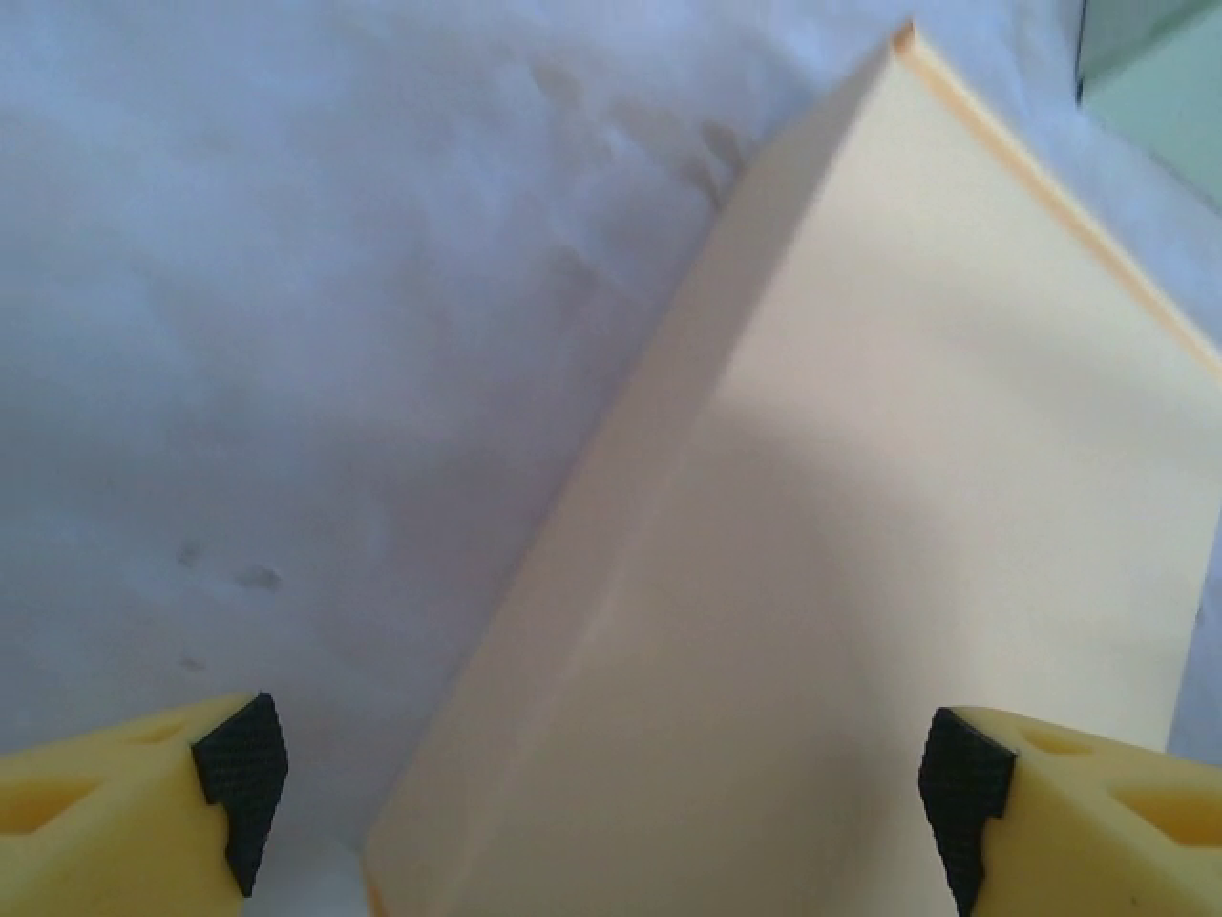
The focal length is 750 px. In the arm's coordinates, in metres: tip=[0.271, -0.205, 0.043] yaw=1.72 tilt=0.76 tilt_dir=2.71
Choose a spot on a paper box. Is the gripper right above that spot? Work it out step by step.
Paper box: pixel (902, 469)
Spot straight below the gripper: (604, 739)
Error right in the image: about 0.046 m
Error up in the image: about 0.037 m
Image right, in the arm's axes = (cos(yaw), sin(yaw)) = (cos(1.72), sin(1.72)) = (-0.149, 0.989)
Image up, in the arm's axes = (-sin(yaw), cos(yaw)) = (-0.989, -0.149)
Move = error right * image right + error up * image up = 0.046 * (-0.149, 0.989) + 0.037 * (-0.989, -0.149) = (-0.043, 0.040) m
New position = tip + move = (0.271, -0.205) + (-0.043, 0.040) = (0.228, -0.165) m
Distance to move = sqrt((-0.043)^2 + 0.040^2) = 0.059 m
Lined up (within 0.02 m)? 0.059 >= 0.02, so no
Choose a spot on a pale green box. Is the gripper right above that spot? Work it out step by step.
Pale green box: pixel (1152, 52)
Spot straight below the gripper: (604, 739)
Error right in the image: about 0.162 m
Error up in the image: about 0.158 m
Image right, in the arm's axes = (cos(yaw), sin(yaw)) = (cos(1.72), sin(1.72)) = (-0.149, 0.989)
Image up, in the arm's axes = (-sin(yaw), cos(yaw)) = (-0.989, -0.149)
Move = error right * image right + error up * image up = 0.162 * (-0.149, 0.989) + 0.158 * (-0.989, -0.149) = (-0.180, 0.137) m
New position = tip + move = (0.271, -0.205) + (-0.180, 0.137) = (0.091, -0.068) m
Distance to move = sqrt((-0.180)^2 + 0.137^2) = 0.226 m
Lined up (within 0.02 m)? 0.226 >= 0.02, so no
